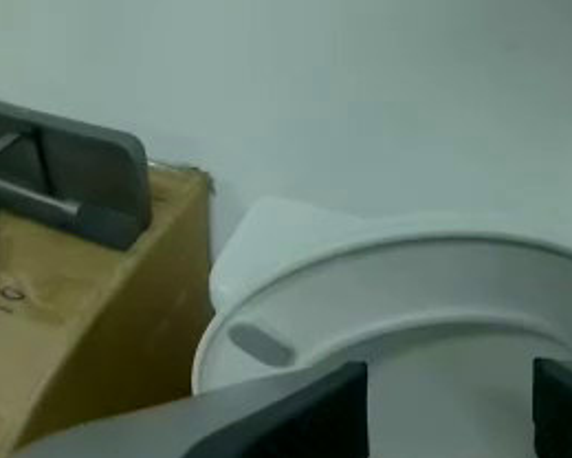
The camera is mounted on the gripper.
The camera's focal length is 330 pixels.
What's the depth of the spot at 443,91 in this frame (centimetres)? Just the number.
30.5
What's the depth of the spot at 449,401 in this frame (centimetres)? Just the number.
22.2
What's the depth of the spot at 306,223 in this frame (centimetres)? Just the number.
29.1
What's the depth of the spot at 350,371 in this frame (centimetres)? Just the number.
9.0
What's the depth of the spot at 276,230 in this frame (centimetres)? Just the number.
28.5
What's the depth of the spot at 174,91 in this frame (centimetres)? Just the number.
41.3
